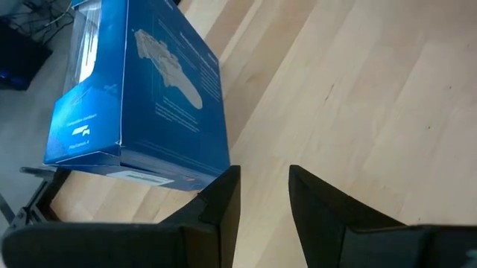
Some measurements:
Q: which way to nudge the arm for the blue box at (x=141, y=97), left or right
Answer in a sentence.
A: With respect to the fingers, the blue box at (x=141, y=97) is located on the left.
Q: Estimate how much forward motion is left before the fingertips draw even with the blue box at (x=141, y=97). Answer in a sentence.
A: The fingertips would draw level with the blue box at (x=141, y=97) after a forward move of 7.9 cm.
